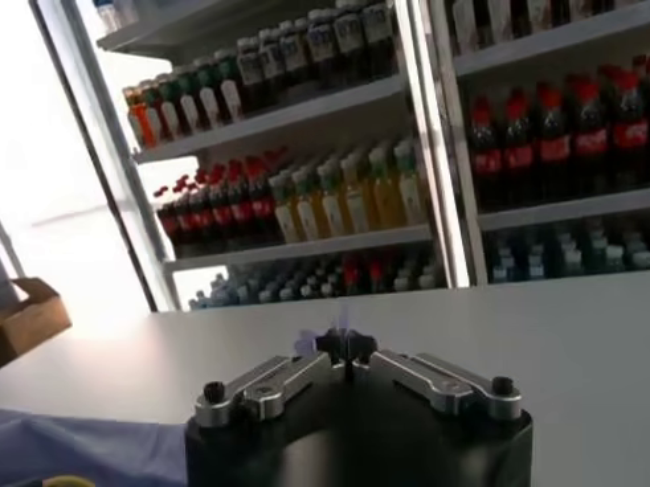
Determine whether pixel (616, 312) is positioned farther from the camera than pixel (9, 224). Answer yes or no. no
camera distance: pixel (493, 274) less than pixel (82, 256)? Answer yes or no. yes
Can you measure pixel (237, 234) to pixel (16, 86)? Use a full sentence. A string stretched from pixel (237, 234) to pixel (16, 86) would measure 185 centimetres.
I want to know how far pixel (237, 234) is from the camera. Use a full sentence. From the viewpoint of this photo, pixel (237, 234) is 136 centimetres away.
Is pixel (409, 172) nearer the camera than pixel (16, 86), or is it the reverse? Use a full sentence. When pixel (409, 172) and pixel (16, 86) are compared by distance to the camera, the closer is pixel (409, 172).
